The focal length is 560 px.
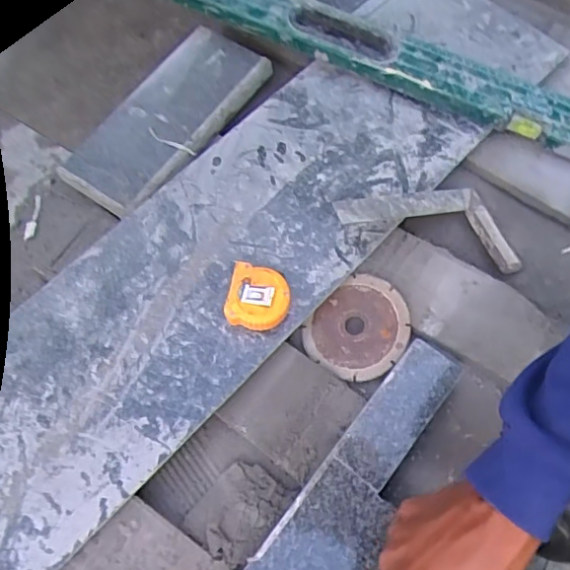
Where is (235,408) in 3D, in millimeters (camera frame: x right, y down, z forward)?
(-47, 116, 524)

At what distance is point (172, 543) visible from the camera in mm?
480

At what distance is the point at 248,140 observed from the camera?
1.988 ft

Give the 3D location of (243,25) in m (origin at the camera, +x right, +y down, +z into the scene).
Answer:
(-0.046, -0.288, 0.621)

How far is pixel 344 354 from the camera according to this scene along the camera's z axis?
54.9cm

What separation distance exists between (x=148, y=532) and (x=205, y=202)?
0.317 meters

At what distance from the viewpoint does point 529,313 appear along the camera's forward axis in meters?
0.564

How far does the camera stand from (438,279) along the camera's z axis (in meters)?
0.570

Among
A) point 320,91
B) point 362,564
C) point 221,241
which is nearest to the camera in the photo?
point 362,564

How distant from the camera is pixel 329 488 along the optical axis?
0.479m

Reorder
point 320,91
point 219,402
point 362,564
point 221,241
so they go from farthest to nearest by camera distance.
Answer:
point 320,91
point 221,241
point 219,402
point 362,564

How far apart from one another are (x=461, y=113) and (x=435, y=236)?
0.142 meters

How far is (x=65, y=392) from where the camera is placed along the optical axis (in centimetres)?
51.0

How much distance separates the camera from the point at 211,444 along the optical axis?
531 millimetres

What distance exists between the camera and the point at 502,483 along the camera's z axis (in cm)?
34.4

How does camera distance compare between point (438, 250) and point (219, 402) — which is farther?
point (438, 250)

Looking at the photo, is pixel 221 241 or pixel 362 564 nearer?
pixel 362 564

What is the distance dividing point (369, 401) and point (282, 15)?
16.59 inches

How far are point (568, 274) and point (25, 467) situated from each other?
56.7cm

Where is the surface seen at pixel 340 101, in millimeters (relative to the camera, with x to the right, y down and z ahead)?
(62, -206, 627)

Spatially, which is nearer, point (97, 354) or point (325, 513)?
point (325, 513)

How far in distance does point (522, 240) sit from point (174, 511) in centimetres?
44.4

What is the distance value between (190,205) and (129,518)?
0.303 metres
